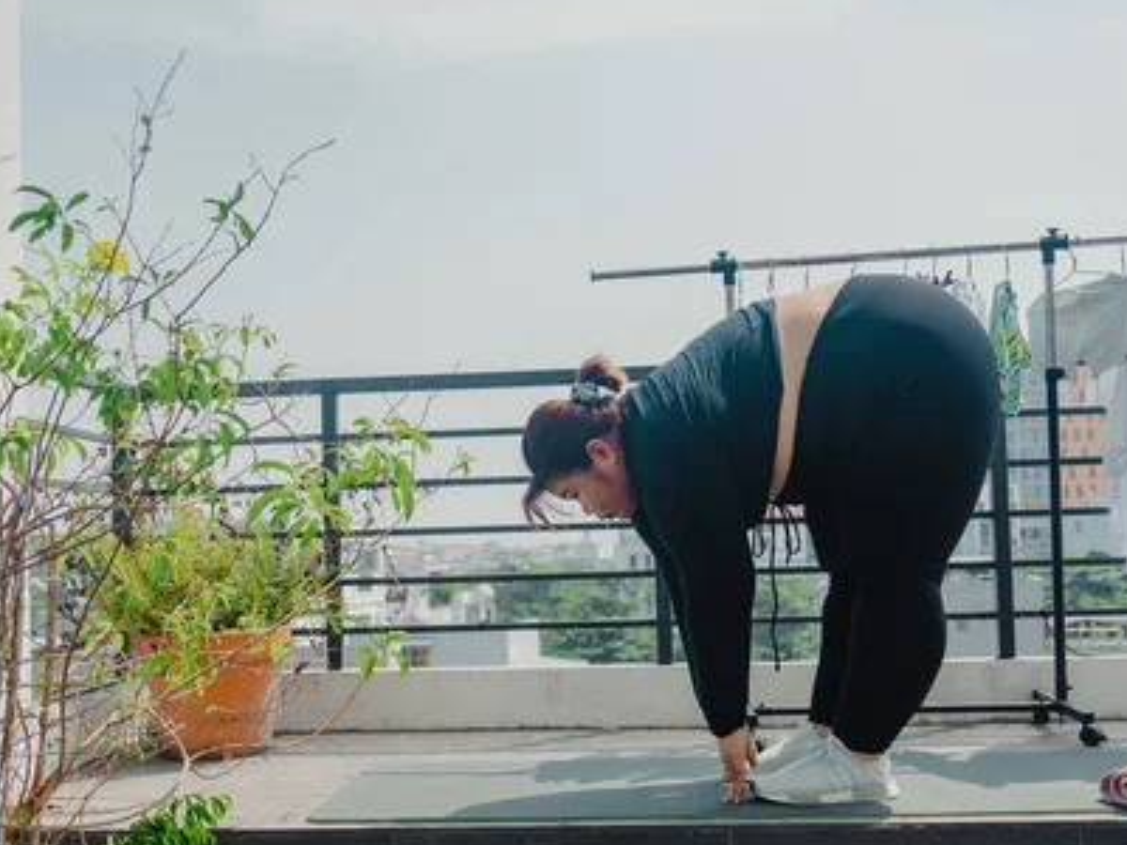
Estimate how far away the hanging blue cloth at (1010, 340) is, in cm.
349.6
